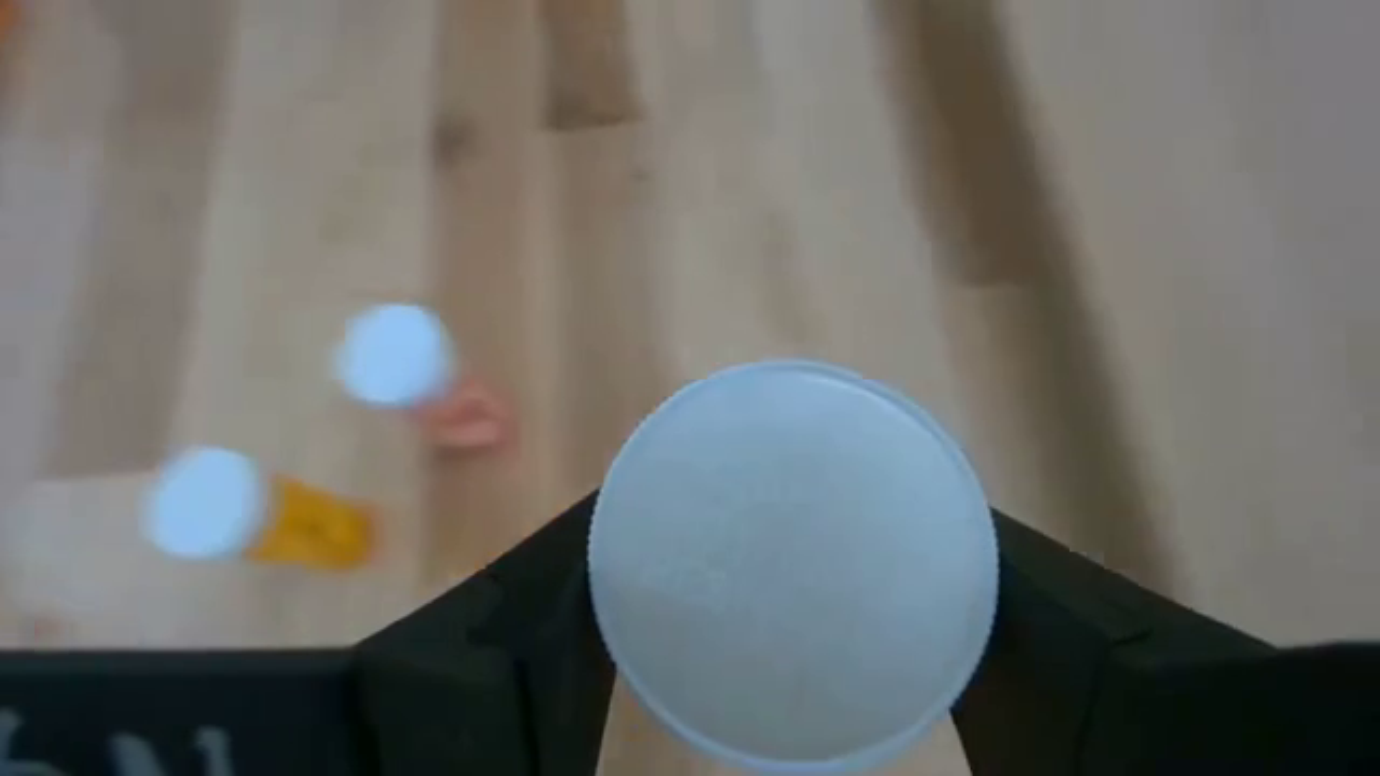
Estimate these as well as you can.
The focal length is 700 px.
Prompt: How much jaw opening does the round white cap at (395, 356) require?
1. 2.9 centimetres
2. 9.3 centimetres
3. 5.2 centimetres
4. 1.6 centimetres
Response: 1. 2.9 centimetres

Prompt: Compute the depth of the round white cap at (395, 356) in camera coordinates.
1. 36.5 centimetres
2. 78.2 centimetres
3. 17.0 centimetres
Response: 3. 17.0 centimetres

